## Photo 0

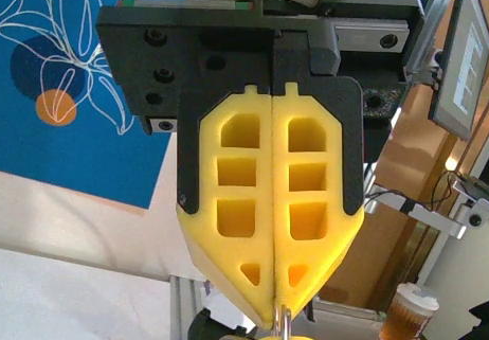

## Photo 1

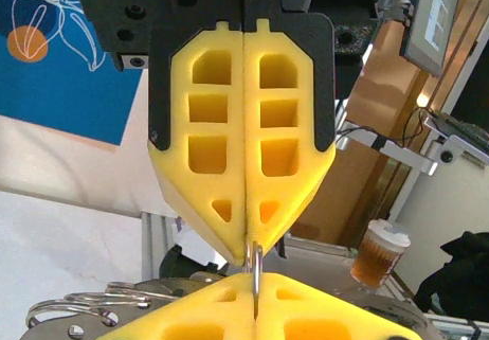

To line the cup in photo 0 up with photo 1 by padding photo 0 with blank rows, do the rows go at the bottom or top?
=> bottom
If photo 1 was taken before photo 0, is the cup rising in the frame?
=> no
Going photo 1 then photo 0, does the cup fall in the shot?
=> yes
